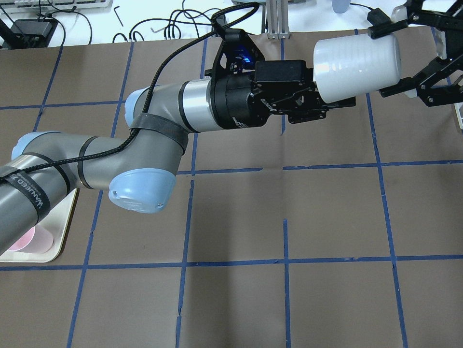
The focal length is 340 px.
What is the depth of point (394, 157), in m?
0.876
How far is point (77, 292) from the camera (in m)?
0.780
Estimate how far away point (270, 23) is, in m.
1.011
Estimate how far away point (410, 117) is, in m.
0.925
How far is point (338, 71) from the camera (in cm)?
36.6
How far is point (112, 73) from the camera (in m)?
1.046
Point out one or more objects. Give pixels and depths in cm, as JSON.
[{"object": "blue cup on desk", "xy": [340, 7], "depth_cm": 119.0}, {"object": "black allen key", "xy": [115, 9], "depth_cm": 129.0}, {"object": "aluminium frame post", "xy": [278, 13], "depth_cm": 97.9}]
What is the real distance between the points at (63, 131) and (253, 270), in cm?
69.4
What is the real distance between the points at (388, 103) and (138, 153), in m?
0.729
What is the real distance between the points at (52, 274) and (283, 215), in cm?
56.6
